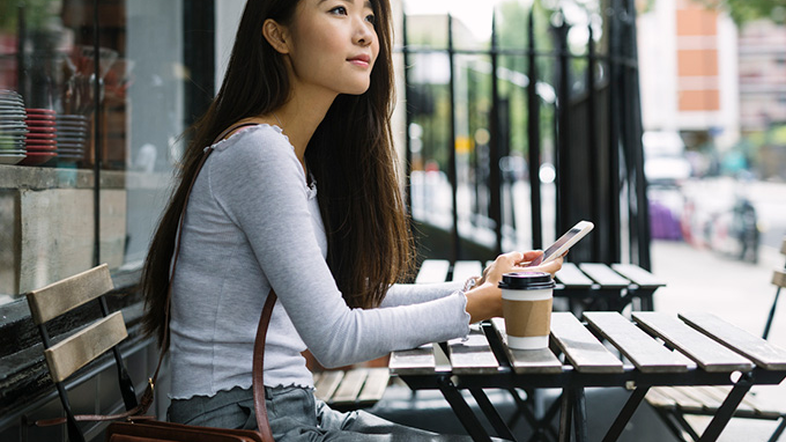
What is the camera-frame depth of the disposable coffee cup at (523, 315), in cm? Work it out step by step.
Edges: (526, 271), (526, 350)
Physical size across the view ≈ 18.2 cm
Size in the image = 350 - 271 = 79 px
Focal length ≈ 780 px
Distance from the camera = focal length * physical size / size in the image = 780 * 18.2 / 79 = 179.7 cm
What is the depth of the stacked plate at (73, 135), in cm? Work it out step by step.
Edges: (71, 114), (71, 161)
Physical size across the view ≈ 18.2 cm
Size in the image = 161 - 114 = 47 px
Distance from the camera = focal length * physical size / size in the image = 780 * 18.2 / 47 = 302.0 cm
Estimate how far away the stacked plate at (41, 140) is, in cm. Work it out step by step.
Edges: (42, 108), (37, 165)
Physical size across the view ≈ 19.9 cm
Size in the image = sqrt((42 - 37)^2 + (165 - 108)^2) = 57 px
Distance from the camera = focal length * physical size / size in the image = 780 * 19.9 / 57 = 272.3 cm
